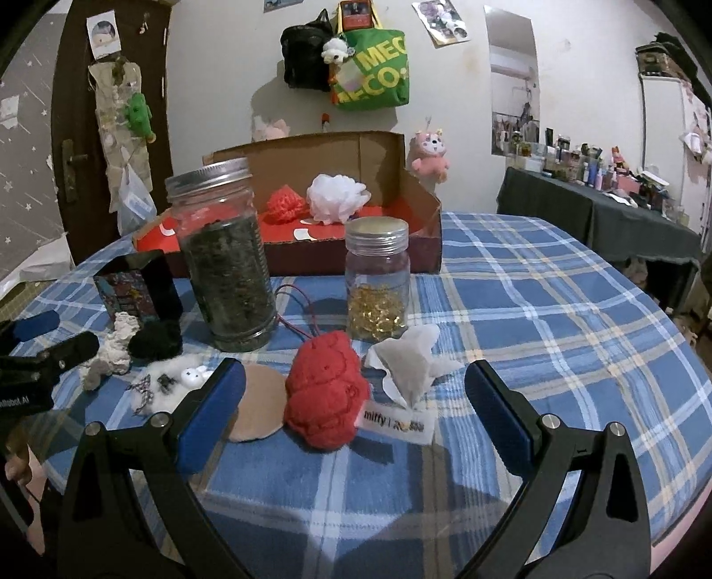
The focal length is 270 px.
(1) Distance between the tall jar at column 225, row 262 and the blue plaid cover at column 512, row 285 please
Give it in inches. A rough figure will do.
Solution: 10 in.
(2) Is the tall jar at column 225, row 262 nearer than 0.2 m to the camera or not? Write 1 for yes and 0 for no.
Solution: 1
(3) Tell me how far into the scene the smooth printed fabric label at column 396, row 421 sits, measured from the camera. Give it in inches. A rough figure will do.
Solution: 4 in.
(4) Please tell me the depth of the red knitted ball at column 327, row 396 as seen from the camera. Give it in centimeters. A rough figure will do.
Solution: 12 cm.
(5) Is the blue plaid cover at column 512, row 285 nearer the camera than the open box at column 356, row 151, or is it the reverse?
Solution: The blue plaid cover.
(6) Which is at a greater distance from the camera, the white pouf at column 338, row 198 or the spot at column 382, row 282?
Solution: The white pouf at column 338, row 198.
